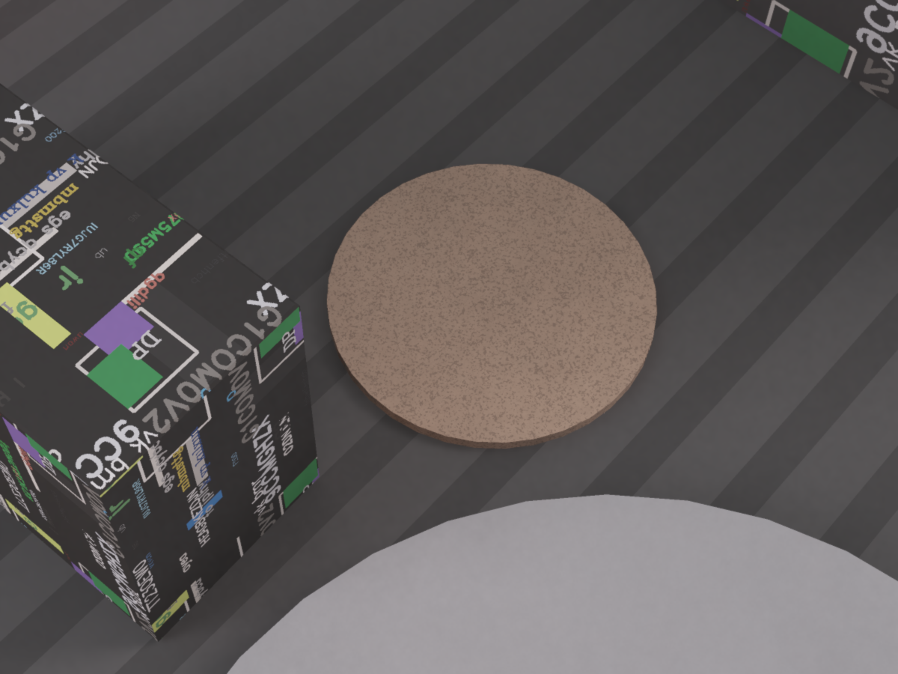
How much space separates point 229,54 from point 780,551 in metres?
0.257

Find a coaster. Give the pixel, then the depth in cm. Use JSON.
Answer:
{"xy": [492, 305], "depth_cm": 48.5}

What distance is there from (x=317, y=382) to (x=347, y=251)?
4.7cm

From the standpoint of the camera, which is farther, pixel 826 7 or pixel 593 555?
pixel 826 7

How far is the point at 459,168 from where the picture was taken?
51.3cm

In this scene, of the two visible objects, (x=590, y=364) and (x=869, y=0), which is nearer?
(x=590, y=364)

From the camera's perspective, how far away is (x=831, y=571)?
42.6 cm

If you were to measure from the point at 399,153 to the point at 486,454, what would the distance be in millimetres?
116

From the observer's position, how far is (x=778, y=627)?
42.3 centimetres

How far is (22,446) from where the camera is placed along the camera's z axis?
0.370 metres

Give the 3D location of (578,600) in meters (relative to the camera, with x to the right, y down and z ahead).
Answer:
(0.036, 0.072, 0.427)

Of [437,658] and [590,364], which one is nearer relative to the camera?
[437,658]

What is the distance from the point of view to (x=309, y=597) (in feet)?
1.370

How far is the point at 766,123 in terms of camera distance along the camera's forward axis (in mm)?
531

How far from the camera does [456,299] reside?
0.486 m

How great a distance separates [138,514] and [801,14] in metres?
0.298

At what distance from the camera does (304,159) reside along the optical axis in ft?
1.701

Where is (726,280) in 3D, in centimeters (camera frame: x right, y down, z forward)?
(8.9, -1.8, 49.7)
